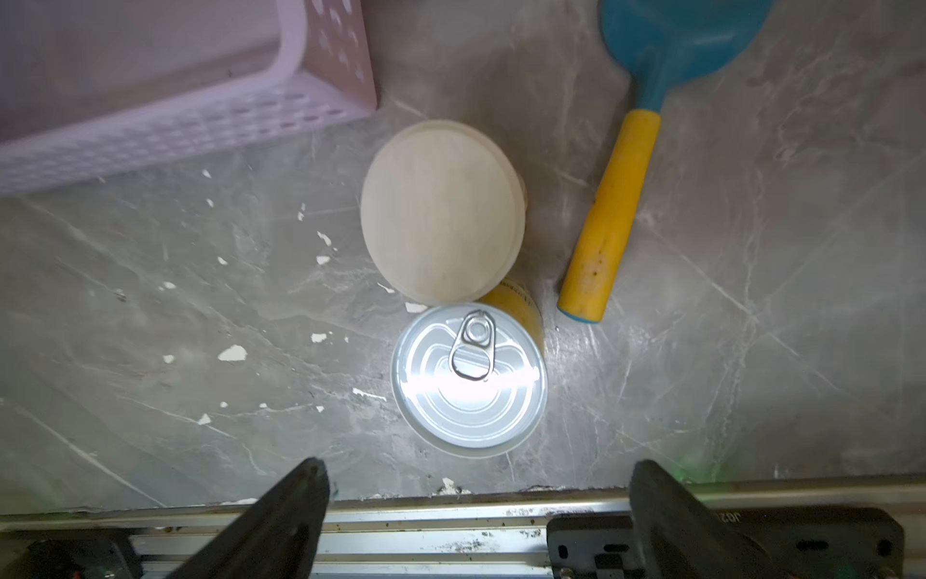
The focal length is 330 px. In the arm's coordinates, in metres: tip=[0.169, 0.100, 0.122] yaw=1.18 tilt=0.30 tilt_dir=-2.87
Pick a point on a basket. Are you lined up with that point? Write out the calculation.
Basket: pixel (175, 126)
Going straight down, the gripper lands at: (497, 376)
Gap right in the picture ≈ -0.148 m
Gap up in the picture ≈ 0.104 m
Picture right, in the arm's axes = (cos(yaw), sin(yaw)) = (cos(1.18), sin(1.18)) = (0.381, 0.925)
Picture up, in the arm's axes = (-sin(yaw), cos(yaw)) = (-0.925, 0.381)
Move = gap right × picture right + gap up × picture up = -0.148 × (0.381, 0.925) + 0.104 × (-0.925, 0.381) = (-0.153, -0.097) m
Goal = tip + move = (0.169, 0.100) + (-0.153, -0.097) = (0.016, 0.003) m
Length of the move = √((-0.153)² + (-0.097)²) = 0.181 m
Lined up (within 0.02 m)? 0.181 ≥ 0.02, so no
